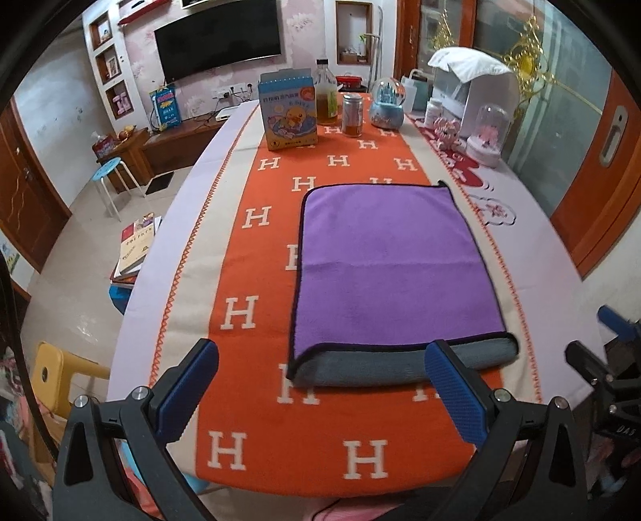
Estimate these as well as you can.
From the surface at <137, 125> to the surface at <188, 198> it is 2.44 metres.
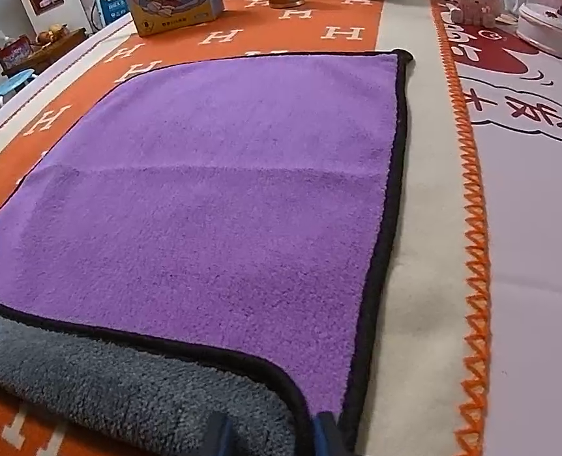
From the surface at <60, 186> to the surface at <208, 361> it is 0.20 metres.
